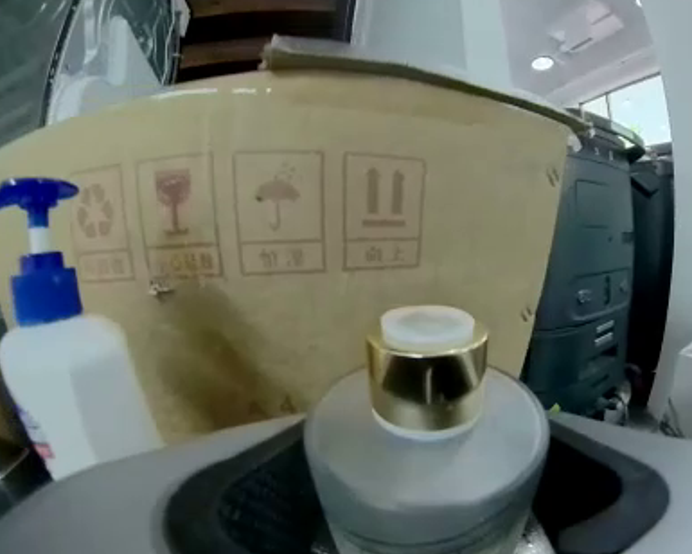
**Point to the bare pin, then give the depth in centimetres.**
not in view

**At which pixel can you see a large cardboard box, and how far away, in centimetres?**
column 310, row 281, 17.3 centimetres

